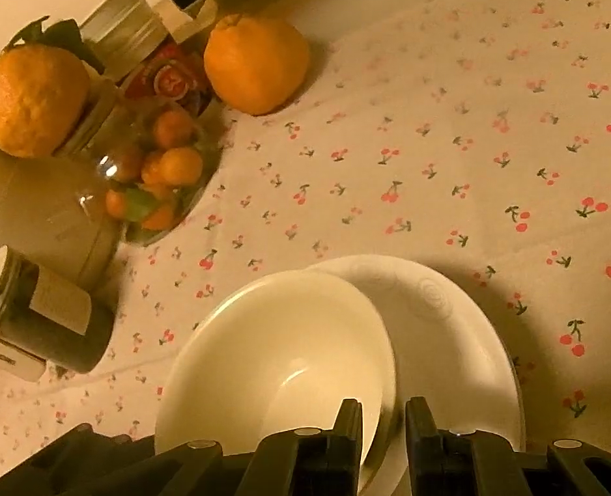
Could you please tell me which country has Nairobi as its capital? Kenya
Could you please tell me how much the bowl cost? I'm sorry, but I can't tell the bowl's price from the photo.
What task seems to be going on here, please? The gripper seems to be picking up the bowl from the plate or placing it there.
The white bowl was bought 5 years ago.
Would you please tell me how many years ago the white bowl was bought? The white bowl was bought 5 years ago.
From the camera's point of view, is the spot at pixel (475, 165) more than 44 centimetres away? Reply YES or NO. NO
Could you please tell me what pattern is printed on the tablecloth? The tablecloth has a pattern of small red cherries with green leaves.
